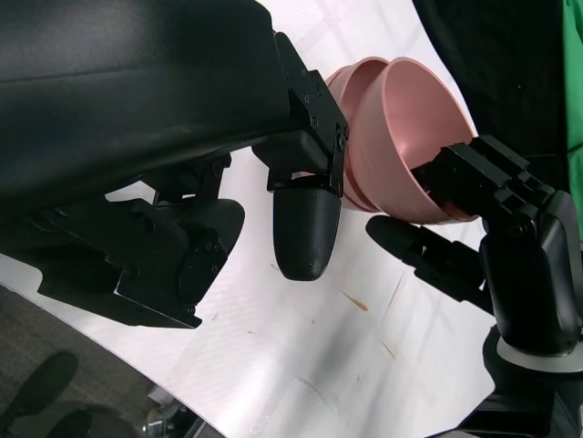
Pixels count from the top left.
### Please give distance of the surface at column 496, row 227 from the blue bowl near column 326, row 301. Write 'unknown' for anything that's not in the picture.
unknown

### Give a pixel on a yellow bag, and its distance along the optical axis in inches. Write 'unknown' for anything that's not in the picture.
unknown

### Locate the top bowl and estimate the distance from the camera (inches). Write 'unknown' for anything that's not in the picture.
column 410, row 119, 11.8 in

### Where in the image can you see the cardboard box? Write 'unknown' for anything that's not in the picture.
unknown

